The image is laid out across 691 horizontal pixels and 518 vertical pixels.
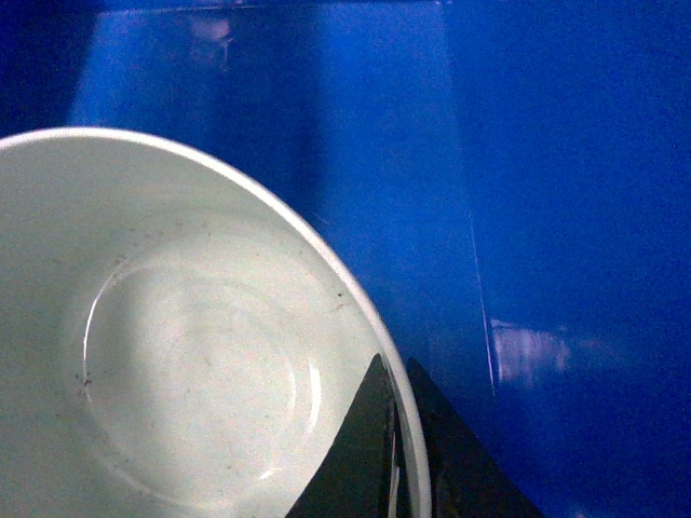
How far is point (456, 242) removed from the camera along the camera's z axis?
19.3cm

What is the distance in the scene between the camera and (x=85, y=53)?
0.252 m

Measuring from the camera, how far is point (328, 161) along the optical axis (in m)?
0.217

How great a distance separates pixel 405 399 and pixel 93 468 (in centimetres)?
9.5

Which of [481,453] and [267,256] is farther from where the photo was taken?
[267,256]

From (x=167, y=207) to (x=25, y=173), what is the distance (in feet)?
0.093

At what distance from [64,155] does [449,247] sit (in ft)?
0.489

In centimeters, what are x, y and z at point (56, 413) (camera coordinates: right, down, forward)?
(-8.2, 4.0, 11.7)

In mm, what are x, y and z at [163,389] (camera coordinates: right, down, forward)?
(-54, 34, 121)

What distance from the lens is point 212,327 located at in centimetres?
11.8

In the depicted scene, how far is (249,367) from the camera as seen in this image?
0.383 feet

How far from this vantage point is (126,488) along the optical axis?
11.7 cm

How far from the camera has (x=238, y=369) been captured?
11.7 cm

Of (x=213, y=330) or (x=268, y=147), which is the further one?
(x=268, y=147)

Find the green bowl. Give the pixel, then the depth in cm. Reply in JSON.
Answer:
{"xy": [204, 356], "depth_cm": 11.9}

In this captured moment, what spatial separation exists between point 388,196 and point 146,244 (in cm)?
12.0

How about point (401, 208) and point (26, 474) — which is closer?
point (26, 474)

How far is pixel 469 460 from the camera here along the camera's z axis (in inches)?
2.68
